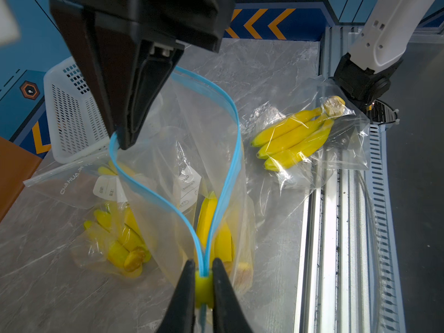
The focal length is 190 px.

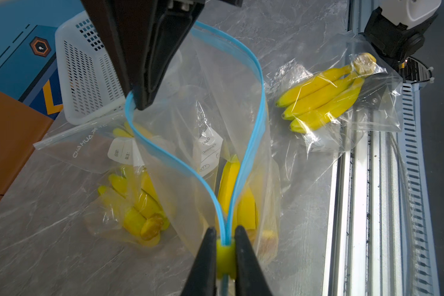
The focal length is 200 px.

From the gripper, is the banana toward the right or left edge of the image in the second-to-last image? right
